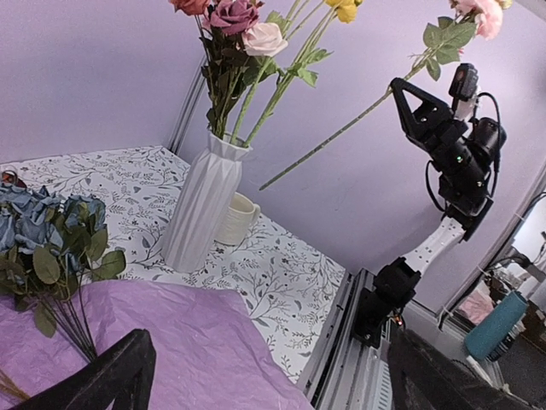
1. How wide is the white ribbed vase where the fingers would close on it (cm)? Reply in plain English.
Just about 7.5 cm.
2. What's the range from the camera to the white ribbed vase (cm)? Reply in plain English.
Roughly 42.9 cm.
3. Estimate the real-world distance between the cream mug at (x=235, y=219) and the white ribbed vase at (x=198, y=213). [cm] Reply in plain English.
Approximately 16.0 cm.
